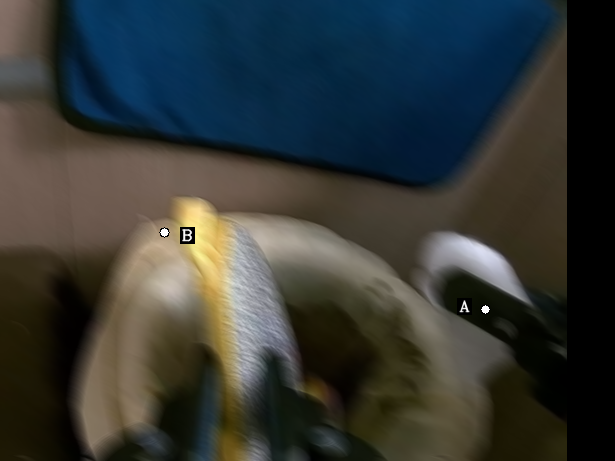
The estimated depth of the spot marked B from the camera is twenty-five centimetres.
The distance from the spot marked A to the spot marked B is nineteen centimetres.
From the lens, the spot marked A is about fifteen centimetres away.
